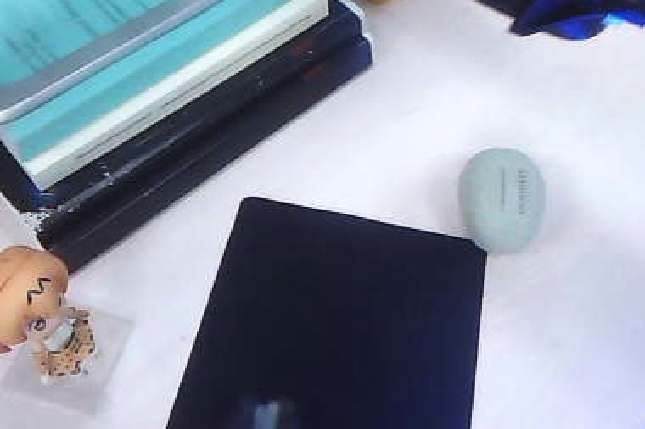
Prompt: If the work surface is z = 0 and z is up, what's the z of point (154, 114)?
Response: Roughly 5.7 cm

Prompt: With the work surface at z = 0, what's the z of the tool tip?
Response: Roughly 39.7 cm

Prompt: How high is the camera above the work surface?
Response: Roughly 49.6 cm

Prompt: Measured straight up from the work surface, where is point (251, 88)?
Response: Roughly 4.4 cm

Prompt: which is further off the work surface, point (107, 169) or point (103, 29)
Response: Point (103, 29)

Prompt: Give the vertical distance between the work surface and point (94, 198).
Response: Roughly 4.1 cm

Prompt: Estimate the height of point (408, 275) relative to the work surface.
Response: Roughly 0.0 cm

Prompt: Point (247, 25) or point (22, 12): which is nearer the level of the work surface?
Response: Point (247, 25)

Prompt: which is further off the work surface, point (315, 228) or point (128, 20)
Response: Point (128, 20)

